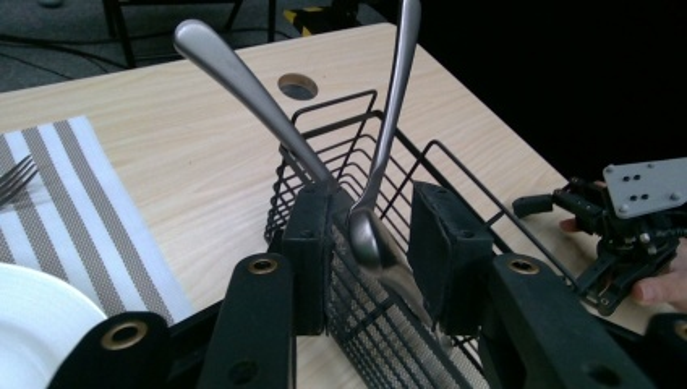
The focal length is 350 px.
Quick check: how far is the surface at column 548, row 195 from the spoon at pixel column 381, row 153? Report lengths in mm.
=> about 248 mm
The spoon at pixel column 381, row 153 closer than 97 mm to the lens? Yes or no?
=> no
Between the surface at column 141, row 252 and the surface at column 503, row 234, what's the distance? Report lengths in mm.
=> about 345 mm
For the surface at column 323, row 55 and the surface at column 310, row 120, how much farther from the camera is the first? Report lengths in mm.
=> about 75 mm
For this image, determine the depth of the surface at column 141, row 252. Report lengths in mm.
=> about 270 mm
